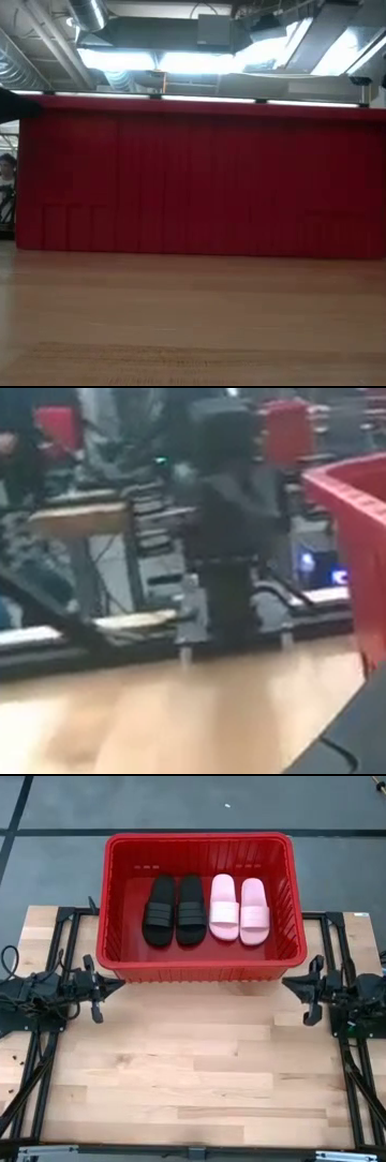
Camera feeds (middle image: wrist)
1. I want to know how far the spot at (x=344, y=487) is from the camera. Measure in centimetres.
42.4 centimetres
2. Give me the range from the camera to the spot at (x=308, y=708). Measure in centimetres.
59.3 centimetres
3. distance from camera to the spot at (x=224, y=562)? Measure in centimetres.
76.5 centimetres
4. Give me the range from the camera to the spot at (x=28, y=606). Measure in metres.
0.779 metres
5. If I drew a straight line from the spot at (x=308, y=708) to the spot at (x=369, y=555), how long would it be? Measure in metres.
0.269 metres
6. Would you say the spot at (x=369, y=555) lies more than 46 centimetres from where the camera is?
No
